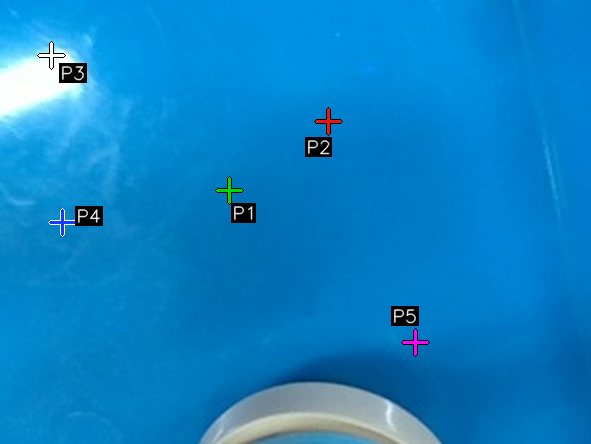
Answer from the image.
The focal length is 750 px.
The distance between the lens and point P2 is 151 mm.
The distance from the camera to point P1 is 157 mm.
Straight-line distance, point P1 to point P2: 25 mm.
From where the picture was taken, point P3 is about 155 mm away.
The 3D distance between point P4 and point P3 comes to 34 mm.
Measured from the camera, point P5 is 158 mm away.
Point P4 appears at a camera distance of 163 mm.
